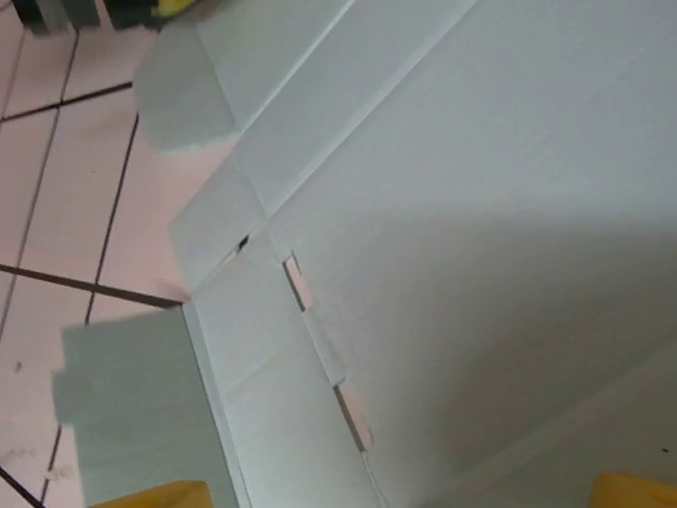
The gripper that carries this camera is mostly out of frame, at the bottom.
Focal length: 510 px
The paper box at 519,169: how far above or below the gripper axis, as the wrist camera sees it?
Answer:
Up 5.0 cm
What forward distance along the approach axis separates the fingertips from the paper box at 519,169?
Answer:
5.4 cm
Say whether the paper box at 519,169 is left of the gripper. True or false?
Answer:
False
